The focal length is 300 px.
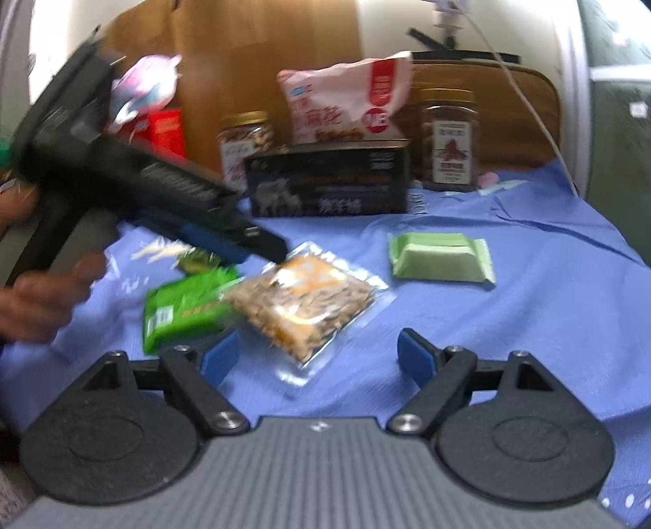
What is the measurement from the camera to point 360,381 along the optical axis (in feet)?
0.475

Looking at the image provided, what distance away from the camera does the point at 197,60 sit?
51.5 centimetres

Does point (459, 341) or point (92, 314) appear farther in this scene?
point (92, 314)

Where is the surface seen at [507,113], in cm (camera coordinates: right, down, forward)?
(34.5, -27.1, 42.7)

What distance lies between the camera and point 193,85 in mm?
546

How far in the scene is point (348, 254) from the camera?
266mm

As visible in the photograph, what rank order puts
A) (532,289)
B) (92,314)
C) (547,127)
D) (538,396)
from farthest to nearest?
(547,127)
(92,314)
(532,289)
(538,396)

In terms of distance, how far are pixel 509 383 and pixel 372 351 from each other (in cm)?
10.0

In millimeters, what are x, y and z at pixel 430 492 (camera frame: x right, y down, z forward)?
(18, 38, 36)

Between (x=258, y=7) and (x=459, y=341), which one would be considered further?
(x=258, y=7)

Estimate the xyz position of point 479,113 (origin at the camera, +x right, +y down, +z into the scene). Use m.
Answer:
(0.288, -0.265, 0.441)

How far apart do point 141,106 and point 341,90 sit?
38.9 centimetres

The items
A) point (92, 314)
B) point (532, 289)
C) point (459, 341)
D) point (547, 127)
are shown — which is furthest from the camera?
point (547, 127)

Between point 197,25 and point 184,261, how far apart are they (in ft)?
1.869

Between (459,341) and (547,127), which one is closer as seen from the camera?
(459,341)

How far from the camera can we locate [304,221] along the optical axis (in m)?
0.348

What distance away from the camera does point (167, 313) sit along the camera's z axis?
0.181 metres

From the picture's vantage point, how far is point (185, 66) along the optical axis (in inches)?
20.70

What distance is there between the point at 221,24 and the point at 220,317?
621 mm

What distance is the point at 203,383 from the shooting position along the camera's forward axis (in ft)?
0.231

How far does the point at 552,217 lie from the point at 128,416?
1.375ft

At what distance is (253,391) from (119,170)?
4.97 inches

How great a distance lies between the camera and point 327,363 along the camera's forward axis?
159mm
